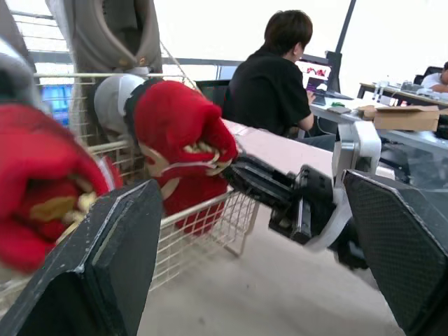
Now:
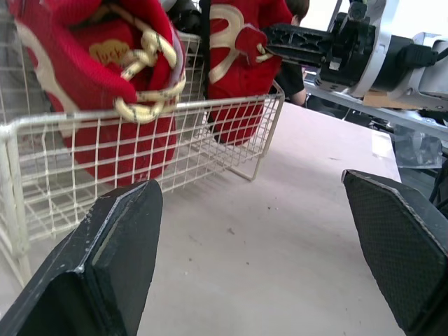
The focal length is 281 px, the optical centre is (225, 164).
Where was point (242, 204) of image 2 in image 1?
[226, 288]
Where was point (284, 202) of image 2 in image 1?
[270, 283]
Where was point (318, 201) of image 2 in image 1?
[307, 277]
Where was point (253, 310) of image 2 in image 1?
out of view
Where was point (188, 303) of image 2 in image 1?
out of view
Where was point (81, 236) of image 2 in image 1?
on the gripper
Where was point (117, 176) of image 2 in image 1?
hidden
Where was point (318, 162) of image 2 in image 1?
hidden
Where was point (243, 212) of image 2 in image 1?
[225, 301]
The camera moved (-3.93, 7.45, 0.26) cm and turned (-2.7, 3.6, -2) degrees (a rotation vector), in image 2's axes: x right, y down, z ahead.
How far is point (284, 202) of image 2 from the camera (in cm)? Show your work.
In image 1: (270, 283)
Lens distortion: small
With the camera's turn undone = (270, 283) rotated by (2.7, -3.6, 2) degrees = (248, 268)
Parallax in y = 268 - 202 = 66 px
Pixels from centre = 268 - 164 = 104 px
Depth = (focal length * move down - pixels from centre * move ahead) / parallax = (281 * 7.45 - 104 * 0.26) / 66 = (2093.45 - 27.04) / 66 = 2066.41 / 66 = 31.3 cm
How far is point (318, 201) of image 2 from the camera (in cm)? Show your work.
In image 1: (307, 277)
Lens distortion: small
With the camera's turn undone = (307, 277) rotated by (2.7, -3.6, 2) degrees = (283, 263)
Parallax in y = 263 - 201 = 62 px
Pixels from centre = 263 - 164 = 99 px
Depth = (focal length * move down - pixels from centre * move ahead) / parallax = (281 * 7.45 - 99 * 0.26) / 62 = (2093.45 - 25.74) / 62 = 2067.71 / 62 = 33.4 cm
